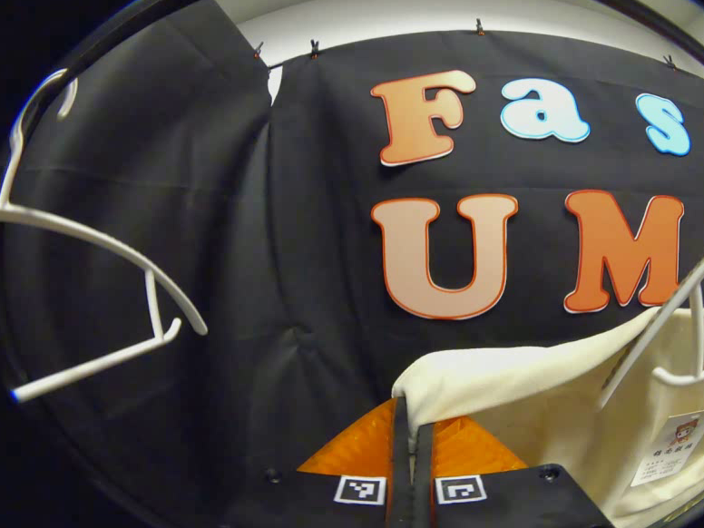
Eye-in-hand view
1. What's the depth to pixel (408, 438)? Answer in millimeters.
95 millimeters.
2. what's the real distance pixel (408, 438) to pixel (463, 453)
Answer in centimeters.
2.4 centimeters.
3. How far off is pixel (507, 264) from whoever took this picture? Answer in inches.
23.8 inches.
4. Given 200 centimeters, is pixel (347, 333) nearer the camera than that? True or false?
True.
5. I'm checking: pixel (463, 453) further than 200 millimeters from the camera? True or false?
False.
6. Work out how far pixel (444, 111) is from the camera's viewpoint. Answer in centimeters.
65.3 centimeters.
